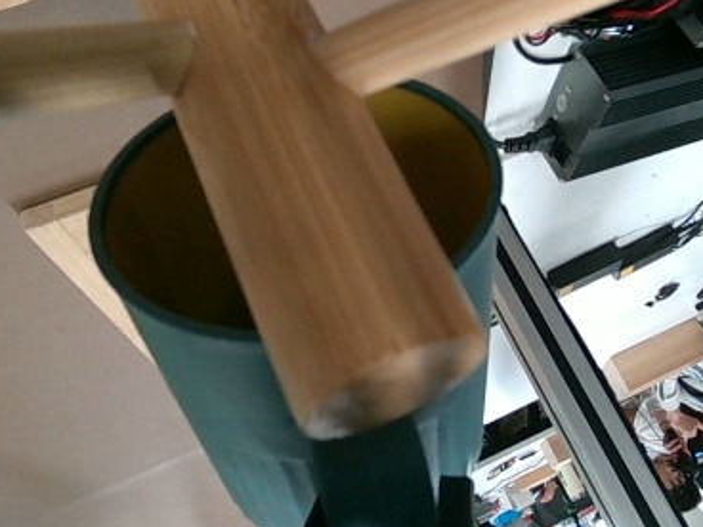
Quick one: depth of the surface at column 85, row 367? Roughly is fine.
Close to 70 cm.
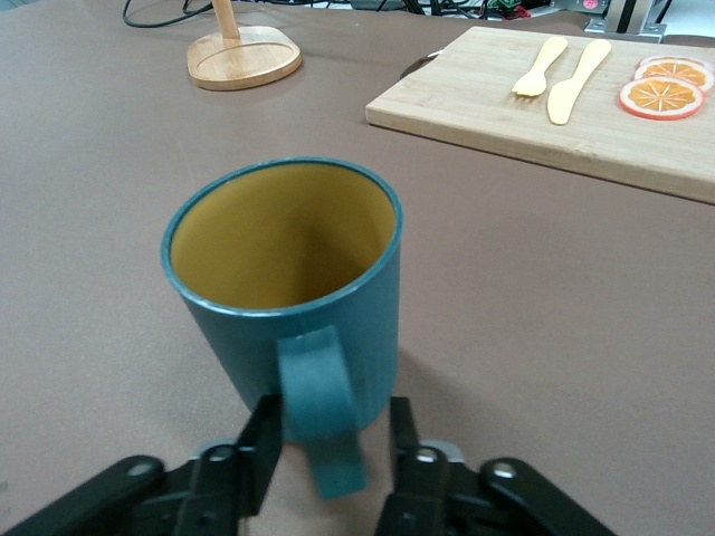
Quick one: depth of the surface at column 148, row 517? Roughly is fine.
Close to 10 cm.
